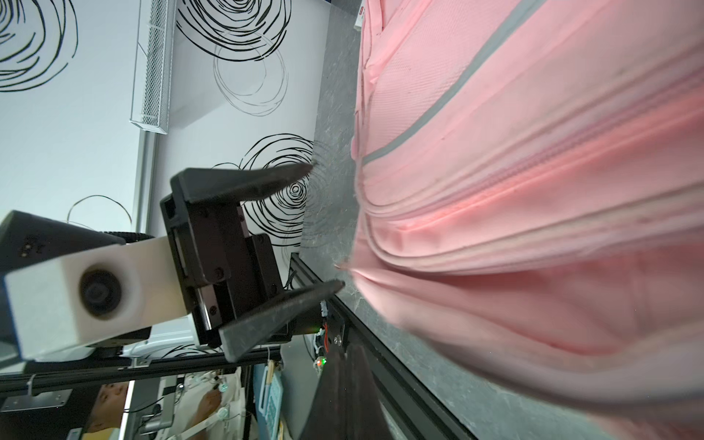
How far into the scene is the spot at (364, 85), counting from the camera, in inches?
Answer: 8.7 inches, roughly.
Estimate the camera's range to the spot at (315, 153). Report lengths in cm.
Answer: 66.2 centimetres or so.
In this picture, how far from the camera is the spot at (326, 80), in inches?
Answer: I'd say 25.1 inches.
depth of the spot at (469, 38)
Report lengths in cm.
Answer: Approximately 11.6 centimetres.
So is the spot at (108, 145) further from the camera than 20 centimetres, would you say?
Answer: yes
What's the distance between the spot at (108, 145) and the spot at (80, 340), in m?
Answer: roughly 0.684 metres
